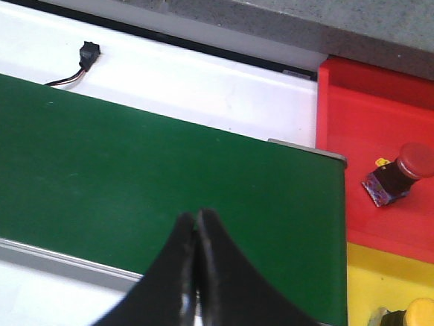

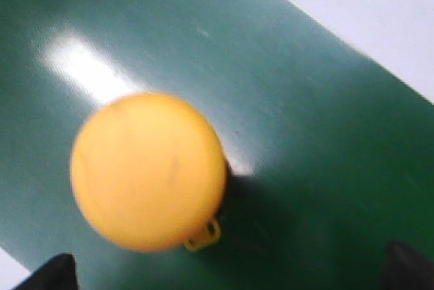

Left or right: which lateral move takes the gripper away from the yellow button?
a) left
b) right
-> b
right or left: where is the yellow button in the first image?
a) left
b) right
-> b
